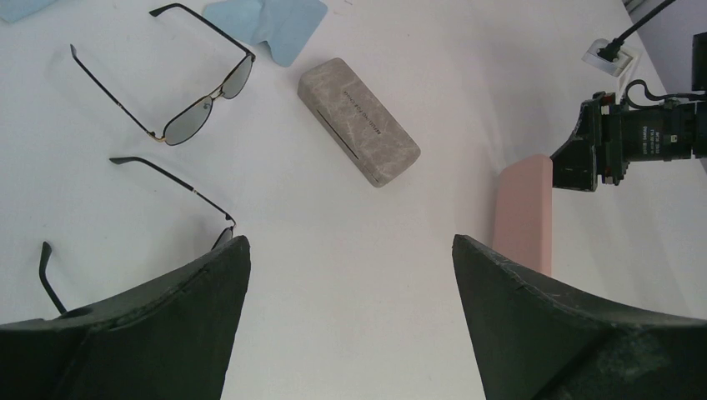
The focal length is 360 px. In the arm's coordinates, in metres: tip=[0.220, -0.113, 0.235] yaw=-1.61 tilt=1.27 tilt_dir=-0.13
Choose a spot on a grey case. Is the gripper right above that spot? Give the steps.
Grey case: at (358, 121)
Going straight down, the gripper lands at: (288, 302)
Error right in the image ~ 0.063 m
Error up in the image ~ 0.200 m
Image right, in the arm's axes = (cos(yaw), sin(yaw)) = (cos(-1.61), sin(-1.61)) = (-0.039, -0.999)
Image up, in the arm's axes = (-sin(yaw), cos(yaw)) = (0.999, -0.039)
Move = error right * image right + error up * image up = 0.063 * (-0.039, -0.999) + 0.200 * (0.999, -0.039) = (0.197, -0.071) m
Target = tip + move = (0.220, -0.113) + (0.197, -0.071) = (0.417, -0.184) m
Length of the move = sqrt(0.197**2 + (-0.071)**2) = 0.209 m
Lined up (within 0.02 m)? 0.209 >= 0.02, so no
